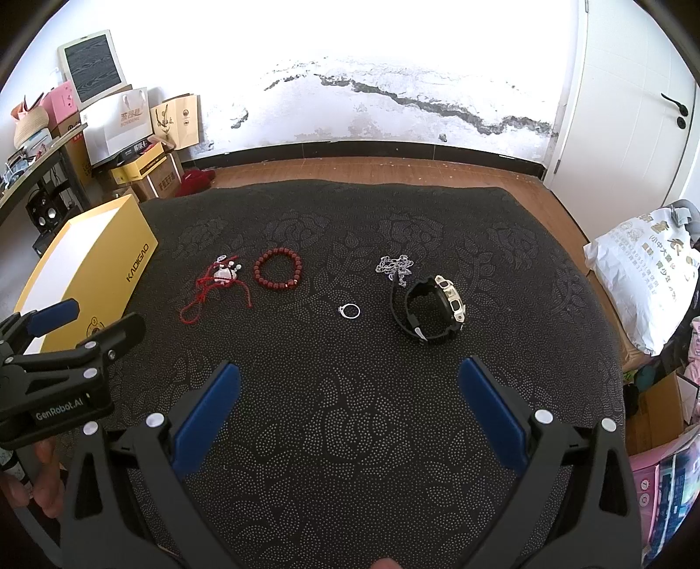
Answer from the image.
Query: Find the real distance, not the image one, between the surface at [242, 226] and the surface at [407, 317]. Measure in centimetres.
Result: I get 28.5 cm.
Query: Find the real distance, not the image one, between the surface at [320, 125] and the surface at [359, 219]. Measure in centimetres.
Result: I get 128.5 cm.
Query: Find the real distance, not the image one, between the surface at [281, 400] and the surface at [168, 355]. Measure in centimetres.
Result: I get 14.8 cm.
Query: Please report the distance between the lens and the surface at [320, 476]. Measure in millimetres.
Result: I'd estimate 177 mm.
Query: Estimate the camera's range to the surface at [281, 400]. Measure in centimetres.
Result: 22.0 cm from the camera.
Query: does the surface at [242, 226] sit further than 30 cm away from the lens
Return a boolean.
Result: True
